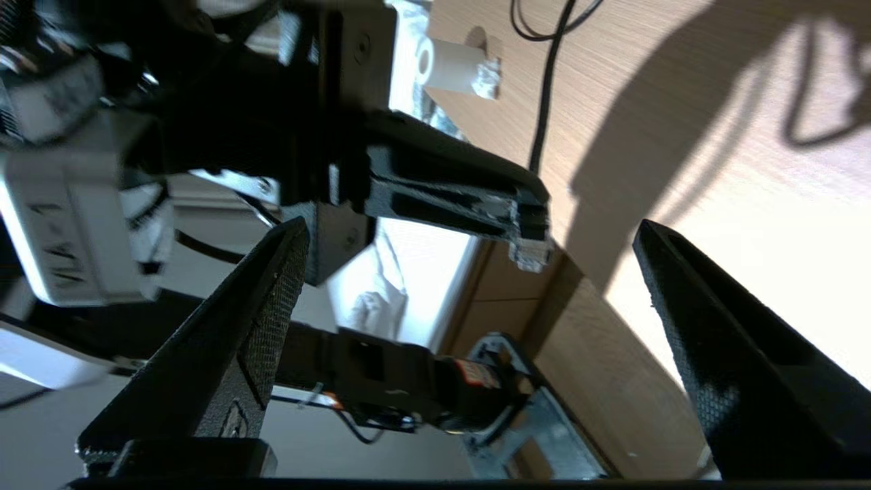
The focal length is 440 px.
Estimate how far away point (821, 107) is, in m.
0.285
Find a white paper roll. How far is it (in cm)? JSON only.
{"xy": [449, 60], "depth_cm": 61.5}
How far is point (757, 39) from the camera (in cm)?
31.9
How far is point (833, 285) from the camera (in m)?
0.282
